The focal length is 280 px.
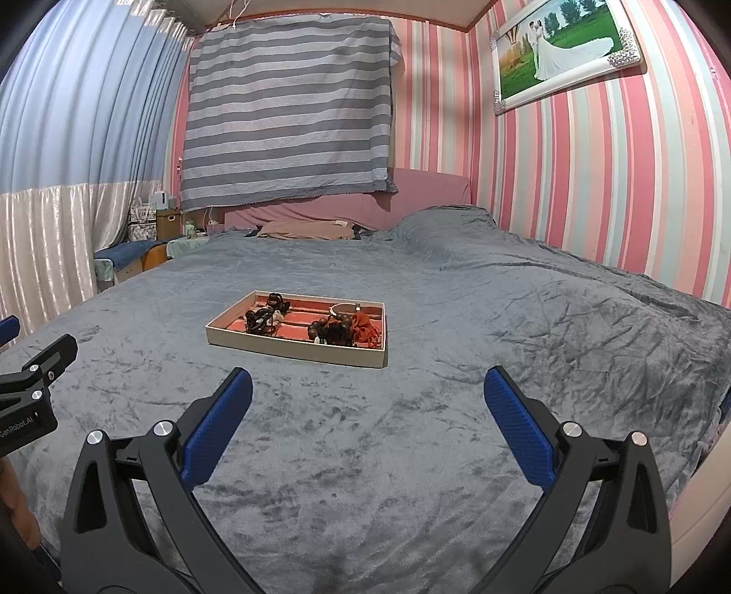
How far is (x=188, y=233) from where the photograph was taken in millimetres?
1983

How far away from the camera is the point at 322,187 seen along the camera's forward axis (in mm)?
2035

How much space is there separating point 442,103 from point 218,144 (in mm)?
1916

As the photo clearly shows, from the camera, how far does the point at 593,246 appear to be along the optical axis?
37.26 inches

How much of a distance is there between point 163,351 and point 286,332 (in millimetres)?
258

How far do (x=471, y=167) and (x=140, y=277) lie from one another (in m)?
2.449

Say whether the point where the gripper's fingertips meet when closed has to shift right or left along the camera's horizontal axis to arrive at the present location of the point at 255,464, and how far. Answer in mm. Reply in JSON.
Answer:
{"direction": "left", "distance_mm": 119}

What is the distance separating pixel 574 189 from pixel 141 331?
5.634ft

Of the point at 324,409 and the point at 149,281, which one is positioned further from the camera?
the point at 149,281

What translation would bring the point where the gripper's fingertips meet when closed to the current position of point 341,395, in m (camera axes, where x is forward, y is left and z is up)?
(0.254, 0.034, -0.113)

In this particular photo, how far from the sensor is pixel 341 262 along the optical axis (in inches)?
46.70

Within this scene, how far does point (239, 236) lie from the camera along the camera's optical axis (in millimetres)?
1719

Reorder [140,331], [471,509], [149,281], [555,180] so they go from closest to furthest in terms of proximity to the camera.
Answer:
1. [471,509]
2. [140,331]
3. [149,281]
4. [555,180]

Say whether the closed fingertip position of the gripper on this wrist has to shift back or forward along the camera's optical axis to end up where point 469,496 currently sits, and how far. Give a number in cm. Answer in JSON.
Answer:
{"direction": "forward", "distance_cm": 8.5}

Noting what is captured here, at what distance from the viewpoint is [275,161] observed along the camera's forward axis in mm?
1928

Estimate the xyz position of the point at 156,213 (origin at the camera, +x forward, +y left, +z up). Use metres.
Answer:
(1.795, 1.720, 0.637)

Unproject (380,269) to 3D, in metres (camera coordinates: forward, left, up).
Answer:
(1.116, -0.062, 0.084)

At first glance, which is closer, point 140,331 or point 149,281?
point 140,331

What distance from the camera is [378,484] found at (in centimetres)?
24.0

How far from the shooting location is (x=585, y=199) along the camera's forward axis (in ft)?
3.190

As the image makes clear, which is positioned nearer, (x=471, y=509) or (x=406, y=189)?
(x=471, y=509)

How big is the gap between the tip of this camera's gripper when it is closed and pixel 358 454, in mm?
213

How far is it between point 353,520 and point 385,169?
80.15 inches

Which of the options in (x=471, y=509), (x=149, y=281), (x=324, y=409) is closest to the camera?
(x=471, y=509)

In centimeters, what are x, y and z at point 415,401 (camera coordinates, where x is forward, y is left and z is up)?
(37.5, -7.2, -15.6)

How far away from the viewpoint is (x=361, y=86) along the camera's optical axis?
1.783m

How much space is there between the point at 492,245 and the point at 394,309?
0.603m
